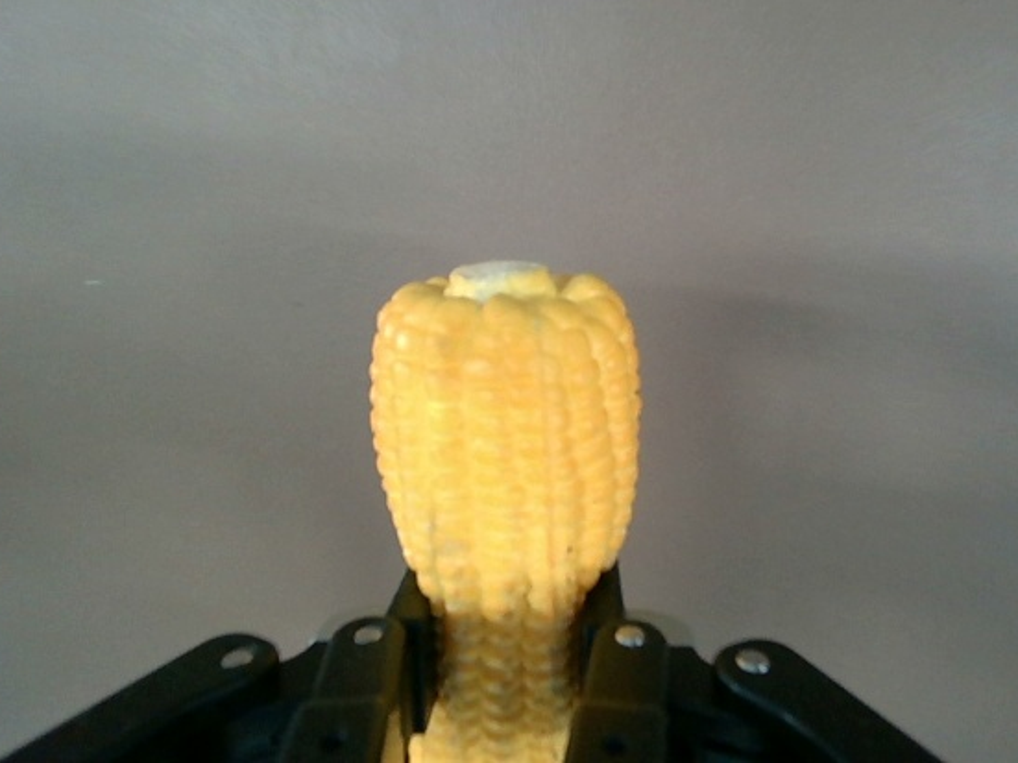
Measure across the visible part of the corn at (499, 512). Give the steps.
True size ≈ 4.3 cm
Edges: (392, 512), (629, 512)
Size in the image = 629 - 392 = 237 px
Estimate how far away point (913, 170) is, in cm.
22.7
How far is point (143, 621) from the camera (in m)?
0.299
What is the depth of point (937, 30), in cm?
21.7
